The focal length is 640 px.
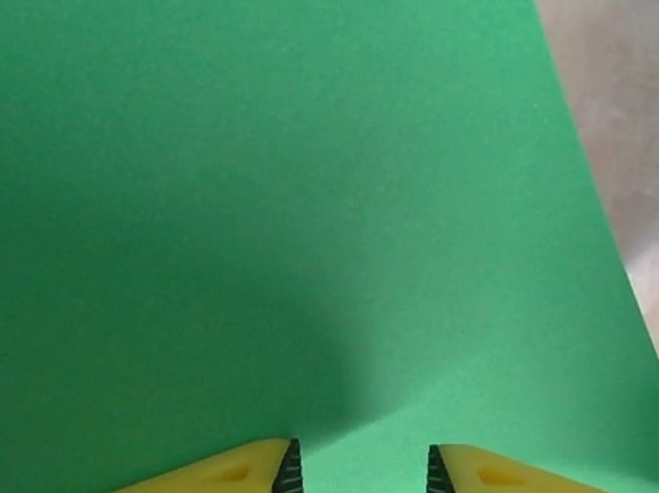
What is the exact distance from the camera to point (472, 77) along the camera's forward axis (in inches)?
3.84

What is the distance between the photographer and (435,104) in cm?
9.6

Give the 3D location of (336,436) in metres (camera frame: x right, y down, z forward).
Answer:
(0.001, 0.030, 0.103)

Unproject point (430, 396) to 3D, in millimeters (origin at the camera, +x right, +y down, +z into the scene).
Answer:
(17, 26, 110)

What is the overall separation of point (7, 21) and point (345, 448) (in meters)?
0.08

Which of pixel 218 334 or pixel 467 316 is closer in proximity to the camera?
pixel 218 334

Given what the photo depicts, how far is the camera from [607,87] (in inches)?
5.65

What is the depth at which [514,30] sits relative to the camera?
0.328 feet

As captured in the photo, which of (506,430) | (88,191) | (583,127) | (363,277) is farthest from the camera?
(583,127)

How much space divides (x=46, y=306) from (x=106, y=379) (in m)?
0.01

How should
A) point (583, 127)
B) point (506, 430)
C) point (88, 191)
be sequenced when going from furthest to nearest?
point (583, 127), point (506, 430), point (88, 191)

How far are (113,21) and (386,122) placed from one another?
0.04 m

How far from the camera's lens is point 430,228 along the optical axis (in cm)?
10.1

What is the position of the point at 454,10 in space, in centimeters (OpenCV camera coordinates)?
(1.9, -3.5, 9.4)

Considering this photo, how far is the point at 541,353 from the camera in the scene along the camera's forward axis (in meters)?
0.12

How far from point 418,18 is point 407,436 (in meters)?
0.07

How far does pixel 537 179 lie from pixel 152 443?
0.238 feet

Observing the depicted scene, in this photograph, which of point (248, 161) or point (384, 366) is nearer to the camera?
point (248, 161)

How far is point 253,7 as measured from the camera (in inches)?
3.05

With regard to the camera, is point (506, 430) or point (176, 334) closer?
point (176, 334)

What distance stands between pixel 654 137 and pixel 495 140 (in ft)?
0.30

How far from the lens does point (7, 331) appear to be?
7.0 centimetres

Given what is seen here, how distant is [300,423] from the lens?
0.321 feet
